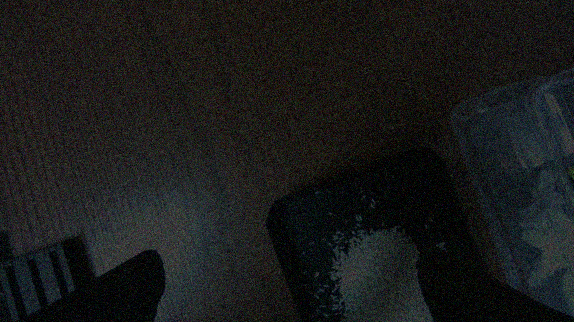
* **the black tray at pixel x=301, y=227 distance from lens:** 12 in
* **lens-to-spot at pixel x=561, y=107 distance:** 13 in
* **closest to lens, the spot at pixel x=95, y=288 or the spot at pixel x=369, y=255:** the spot at pixel x=95, y=288
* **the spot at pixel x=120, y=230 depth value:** 12 in
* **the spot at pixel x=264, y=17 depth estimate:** 13 in
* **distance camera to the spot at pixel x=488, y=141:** 13 in
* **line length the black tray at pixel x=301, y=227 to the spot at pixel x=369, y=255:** 3 in
